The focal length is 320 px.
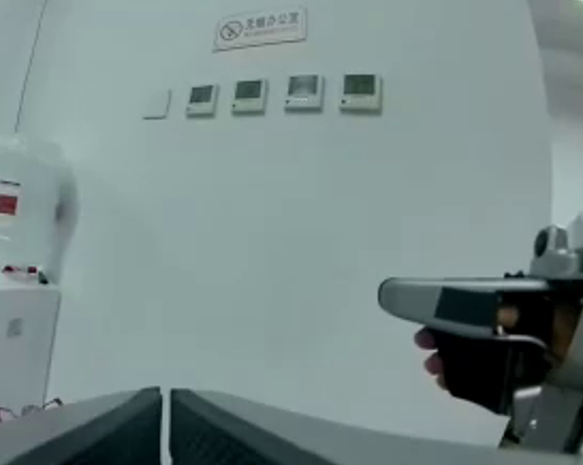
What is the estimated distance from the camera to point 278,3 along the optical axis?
80.7 cm

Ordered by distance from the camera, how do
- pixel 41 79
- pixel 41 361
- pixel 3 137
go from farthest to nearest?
pixel 41 79, pixel 41 361, pixel 3 137

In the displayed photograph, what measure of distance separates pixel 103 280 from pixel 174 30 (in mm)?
817

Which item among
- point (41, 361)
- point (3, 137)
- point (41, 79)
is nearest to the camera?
point (3, 137)

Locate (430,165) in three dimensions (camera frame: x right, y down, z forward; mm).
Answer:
(289, -134, 692)

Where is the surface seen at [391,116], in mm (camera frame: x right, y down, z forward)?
(226, -246, 719)

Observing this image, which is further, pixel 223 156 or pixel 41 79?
pixel 41 79

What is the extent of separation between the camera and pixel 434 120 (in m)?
0.699

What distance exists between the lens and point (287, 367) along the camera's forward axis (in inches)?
27.35

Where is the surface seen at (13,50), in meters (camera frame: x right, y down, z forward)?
(-1.203, -0.897, 0.995)

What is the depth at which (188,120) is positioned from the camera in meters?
0.821

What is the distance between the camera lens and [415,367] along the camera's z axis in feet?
2.136

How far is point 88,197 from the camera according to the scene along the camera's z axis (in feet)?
2.839

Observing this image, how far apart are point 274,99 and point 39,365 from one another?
1080 mm

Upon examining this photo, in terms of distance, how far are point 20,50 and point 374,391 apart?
186.5 centimetres

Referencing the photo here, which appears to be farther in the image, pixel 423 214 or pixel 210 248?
pixel 210 248

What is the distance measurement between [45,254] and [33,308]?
0.184 metres

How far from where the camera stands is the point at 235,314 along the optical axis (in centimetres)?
73.1

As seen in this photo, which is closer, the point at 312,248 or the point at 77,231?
the point at 312,248

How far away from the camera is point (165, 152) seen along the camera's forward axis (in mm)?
823

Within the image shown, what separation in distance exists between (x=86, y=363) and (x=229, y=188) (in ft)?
2.241

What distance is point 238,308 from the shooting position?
73.3cm

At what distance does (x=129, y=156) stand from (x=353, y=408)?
34.09 inches
